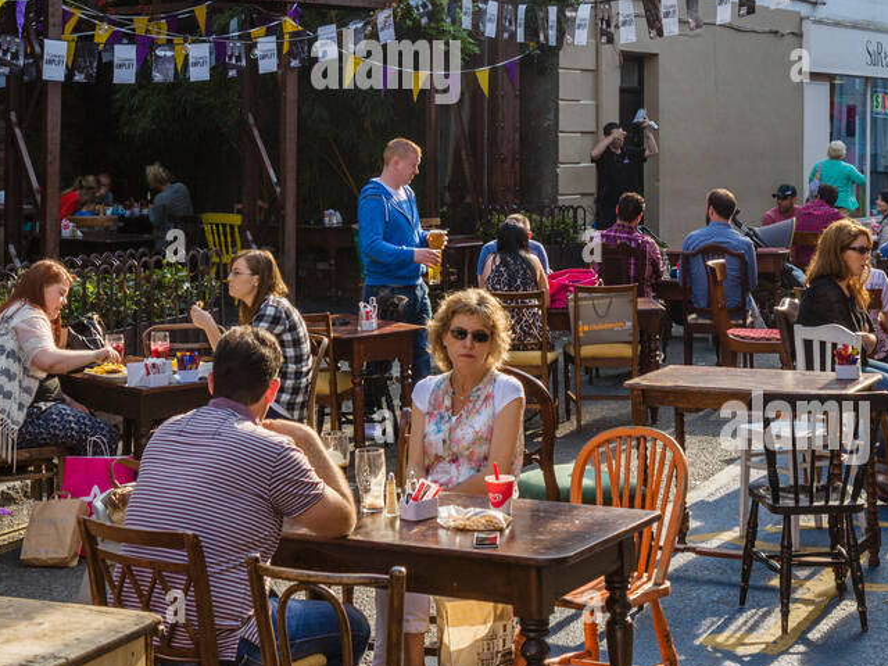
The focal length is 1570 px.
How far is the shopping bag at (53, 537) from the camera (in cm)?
736.7
